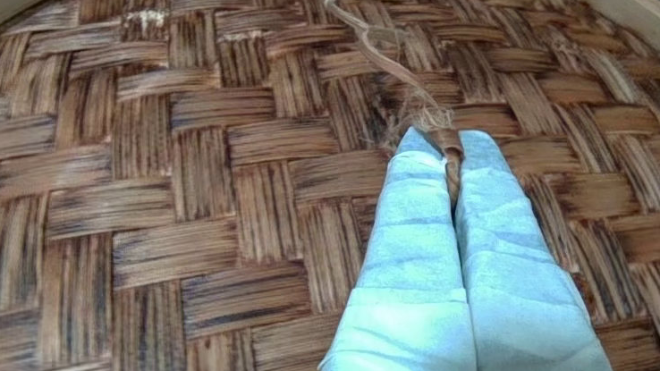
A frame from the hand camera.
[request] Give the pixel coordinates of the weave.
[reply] (136, 195)
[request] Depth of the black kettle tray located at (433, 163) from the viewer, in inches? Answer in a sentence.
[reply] I'd need a view that shows the black kettle tray, and this one doesn't.
